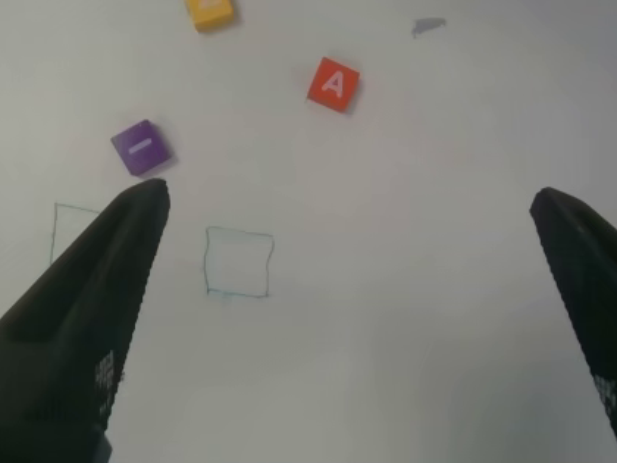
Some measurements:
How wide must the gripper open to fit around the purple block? 3.1 cm
